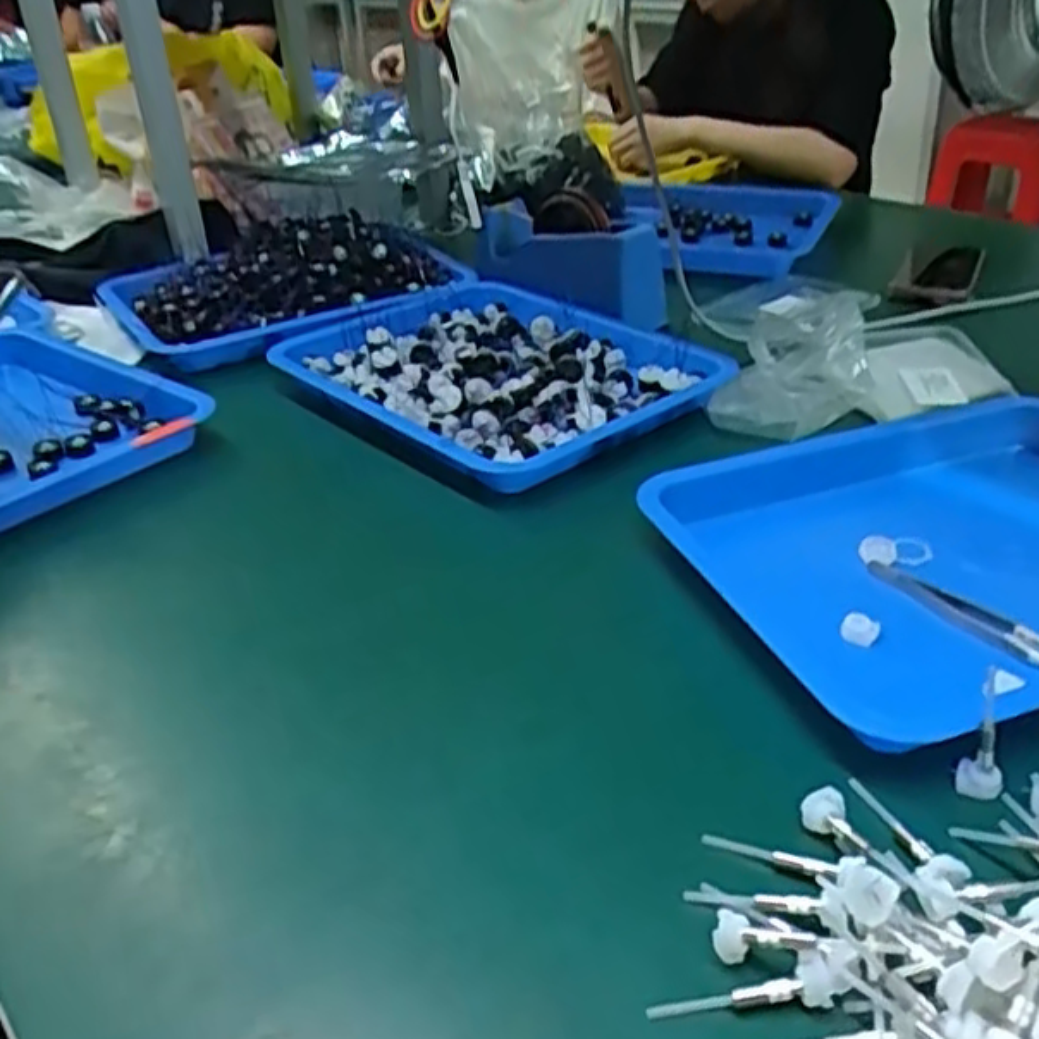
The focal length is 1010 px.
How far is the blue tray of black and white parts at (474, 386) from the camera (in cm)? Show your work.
Endpoints: (269, 352), (735, 371)
True span ≈ 38.8 cm
Apparent span = √((735 − 269)² + (371 − 352)²) = 466 px
Distance = focal length × true span / apparent span = 1010 × 38.8 / 466 = 84.1 cm
